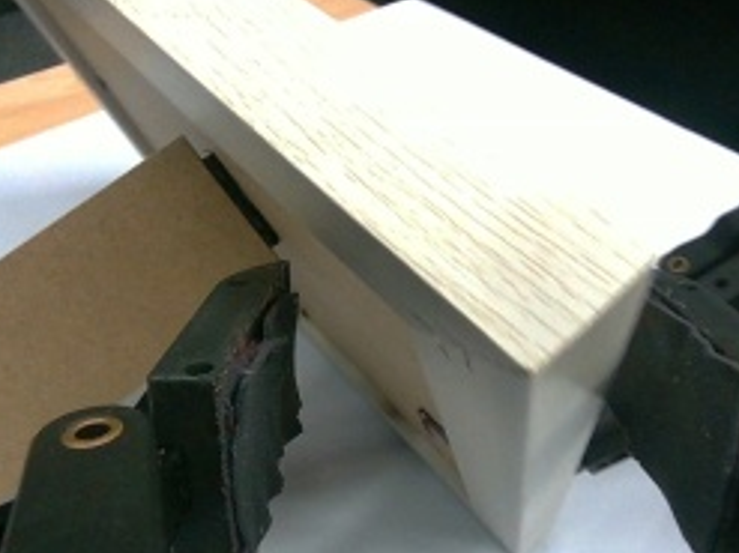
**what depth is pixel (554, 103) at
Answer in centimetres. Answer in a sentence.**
The camera sees pixel (554, 103) at a depth of 46.3 cm.

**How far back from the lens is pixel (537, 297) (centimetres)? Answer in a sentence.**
The estimated depth of pixel (537, 297) from the camera is 7.2 cm.

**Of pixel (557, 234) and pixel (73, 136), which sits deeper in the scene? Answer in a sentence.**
In terms of distance to the camera, between pixel (557, 234) and pixel (73, 136) the larger belongs to pixel (73, 136).

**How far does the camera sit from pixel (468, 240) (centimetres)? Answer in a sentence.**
From where the picture was taken, pixel (468, 240) is about 7.6 cm away.

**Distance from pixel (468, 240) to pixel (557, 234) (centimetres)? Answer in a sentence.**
The direct distance between pixel (557, 234) and pixel (468, 240) works out to 1.0 cm.

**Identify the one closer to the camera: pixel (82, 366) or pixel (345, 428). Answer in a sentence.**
Of the two, pixel (82, 366) and pixel (345, 428), the one nearest the camera is pixel (82, 366).

